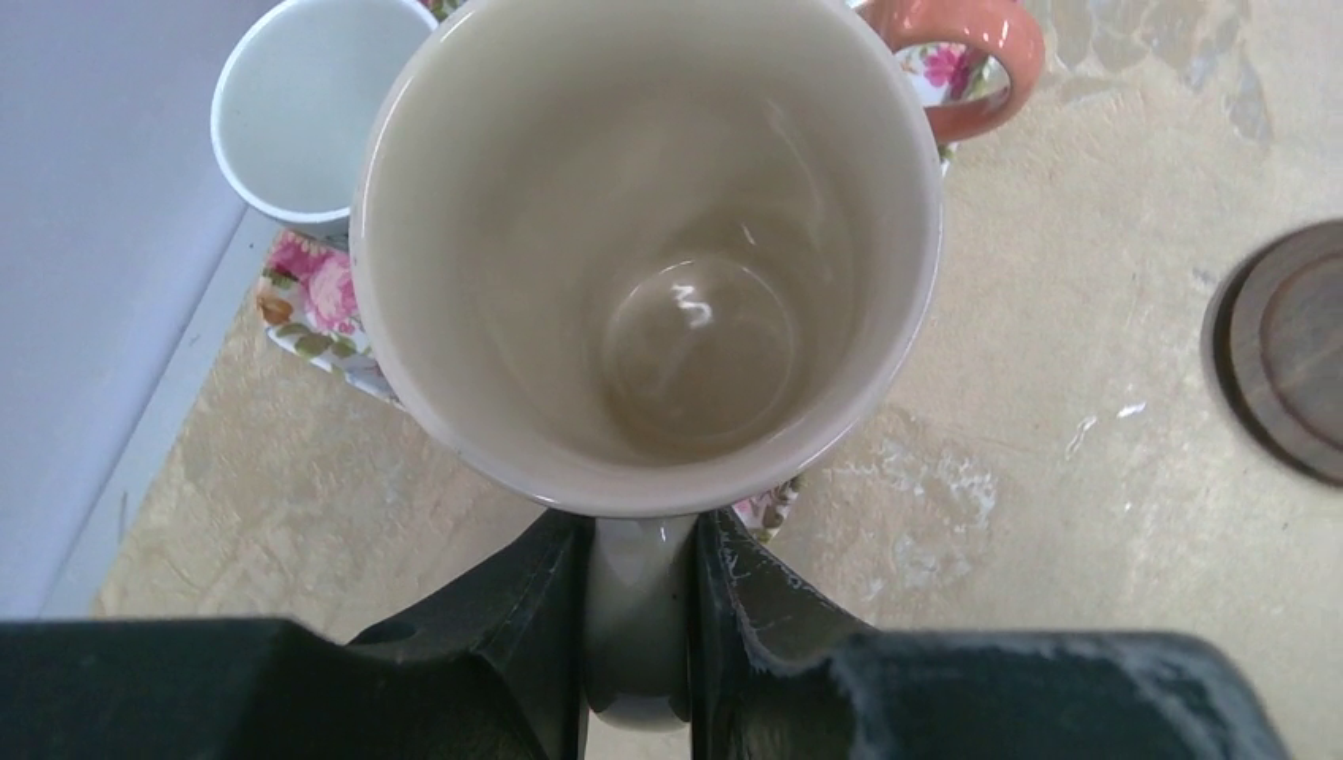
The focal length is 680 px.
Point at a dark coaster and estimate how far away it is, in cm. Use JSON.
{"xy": [1280, 331], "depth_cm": 21.9}
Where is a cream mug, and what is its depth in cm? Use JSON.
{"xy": [645, 228], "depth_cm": 16.2}
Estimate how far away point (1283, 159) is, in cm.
23.3
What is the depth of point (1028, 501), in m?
0.225
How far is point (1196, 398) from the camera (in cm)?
22.4
